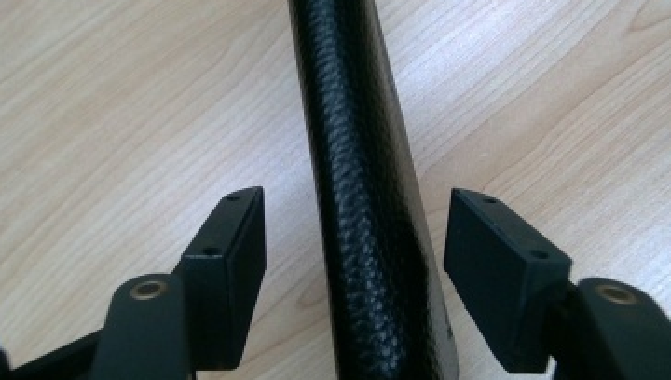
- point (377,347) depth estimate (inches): 3.0
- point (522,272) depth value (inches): 2.9
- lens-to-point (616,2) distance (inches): 7.3
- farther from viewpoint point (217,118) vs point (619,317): point (217,118)
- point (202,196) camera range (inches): 7.7
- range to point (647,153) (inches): 6.6
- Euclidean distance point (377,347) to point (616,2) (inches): 7.7
